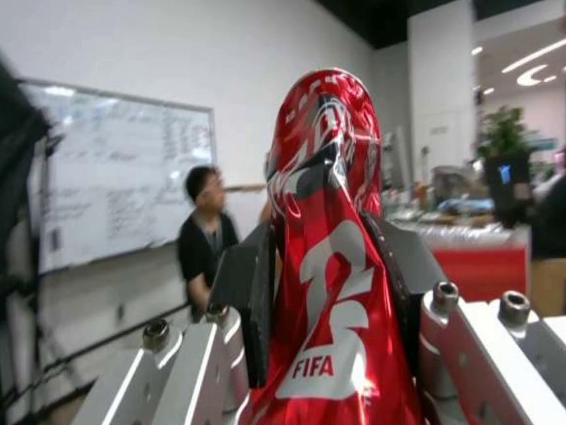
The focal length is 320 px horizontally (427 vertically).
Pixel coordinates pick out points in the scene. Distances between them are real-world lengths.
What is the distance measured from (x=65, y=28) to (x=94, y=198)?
88.9cm

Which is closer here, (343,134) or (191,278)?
(343,134)

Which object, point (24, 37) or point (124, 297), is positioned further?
point (124, 297)

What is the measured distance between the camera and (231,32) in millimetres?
3298

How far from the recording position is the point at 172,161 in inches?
106.42

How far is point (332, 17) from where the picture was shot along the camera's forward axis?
4.854 metres

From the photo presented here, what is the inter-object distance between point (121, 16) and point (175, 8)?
1.677 ft

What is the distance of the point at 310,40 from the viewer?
4390 millimetres

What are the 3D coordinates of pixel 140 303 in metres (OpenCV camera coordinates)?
(-1.223, 0.590, 2.738)

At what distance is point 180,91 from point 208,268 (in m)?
1.421

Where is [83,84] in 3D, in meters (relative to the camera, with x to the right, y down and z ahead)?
(-1.408, -0.679, 2.258)

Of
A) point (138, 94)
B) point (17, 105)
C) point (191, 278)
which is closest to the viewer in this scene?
point (17, 105)

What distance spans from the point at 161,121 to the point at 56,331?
138.9 cm

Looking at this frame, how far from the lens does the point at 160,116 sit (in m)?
2.624

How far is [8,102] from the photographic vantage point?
98.0 cm

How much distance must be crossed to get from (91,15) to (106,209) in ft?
3.466

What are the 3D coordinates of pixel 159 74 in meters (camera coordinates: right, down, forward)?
(-1.040, -0.878, 2.696)

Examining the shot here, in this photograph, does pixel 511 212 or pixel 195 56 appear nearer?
pixel 511 212

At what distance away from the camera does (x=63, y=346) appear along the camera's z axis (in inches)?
89.85

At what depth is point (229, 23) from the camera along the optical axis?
328.7 cm

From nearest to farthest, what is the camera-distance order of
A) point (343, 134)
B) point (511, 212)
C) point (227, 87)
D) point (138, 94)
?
point (343, 134) → point (511, 212) → point (138, 94) → point (227, 87)

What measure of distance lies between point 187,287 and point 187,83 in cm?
154.8

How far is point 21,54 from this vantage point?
200.0 centimetres
